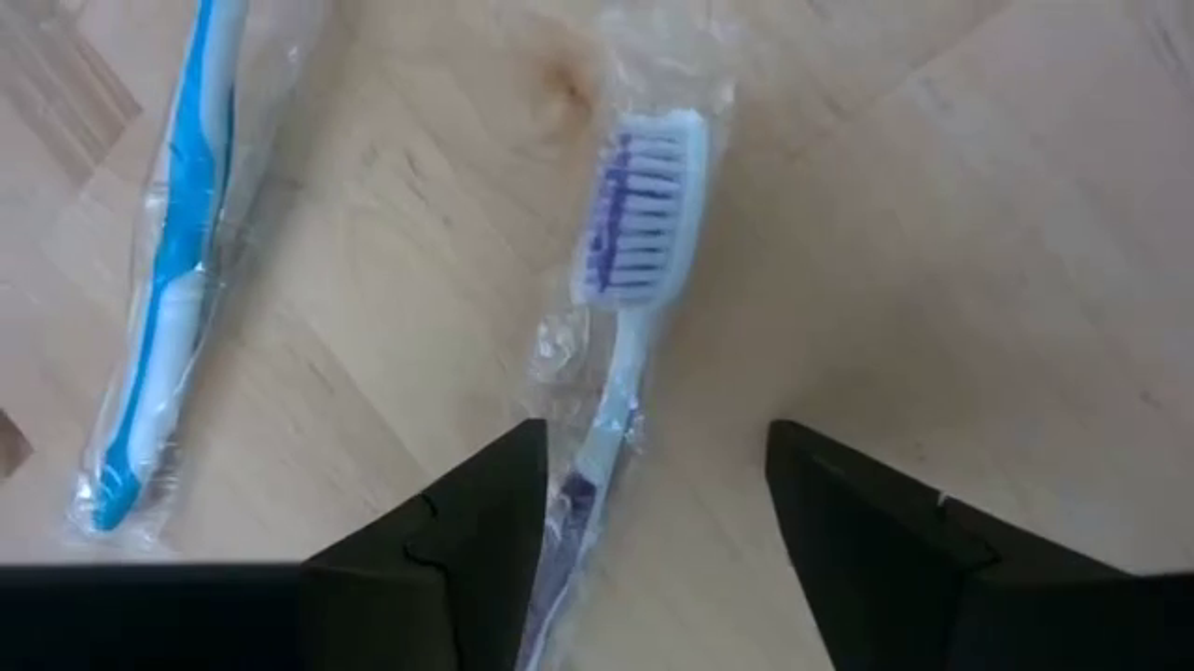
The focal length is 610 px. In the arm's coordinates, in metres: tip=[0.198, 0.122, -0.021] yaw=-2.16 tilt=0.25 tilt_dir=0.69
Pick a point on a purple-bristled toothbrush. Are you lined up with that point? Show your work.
Purple-bristled toothbrush: at (631, 342)
Going straight down, the gripper lands at: (658, 440)
Offset right in the picture ≈ -0.003 m
Offset up in the picture ≈ 0.022 m
Picture right, in the arm's axes = (cos(yaw), sin(yaw)) = (cos(-2.16), sin(-2.16)) = (-0.556, -0.831)
Picture up, in the arm's axes = (-sin(yaw), cos(yaw)) = (0.831, -0.556)
Move = offset right * picture right + offset up * picture up = -0.003 * (-0.556, -0.831) + 0.022 * (0.831, -0.556) = (0.020, -0.010) m
Goal = tip + move = (0.198, 0.122) + (0.020, -0.010) = (0.218, 0.112) m
Distance to move = sqrt(0.020^2 + (-0.010)^2) = 0.022 m
Lined up (within 0.02 m)? 0.022 >= 0.02, so no
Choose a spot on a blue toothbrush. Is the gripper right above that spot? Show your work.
Blue toothbrush: at (159, 319)
Going straight down, the gripper lands at: (658, 440)
Offset right in the picture ≈ -0.089 m
Offset up in the picture ≈ 0.021 m
Picture right, in the arm's axes = (cos(yaw), sin(yaw)) = (cos(-2.16), sin(-2.16)) = (-0.556, -0.831)
Picture up, in the arm's axes = (-sin(yaw), cos(yaw)) = (0.831, -0.556)
Move = offset right * picture right + offset up * picture up = -0.089 * (-0.556, -0.831) + 0.021 * (0.831, -0.556) = (0.067, 0.062) m
Goal = tip + move = (0.198, 0.122) + (0.067, 0.062) = (0.265, 0.184) m
Distance to move = sqrt(0.067^2 + 0.062^2) = 0.091 m
Lined up (within 0.02 m)? 0.091 >= 0.02, so no
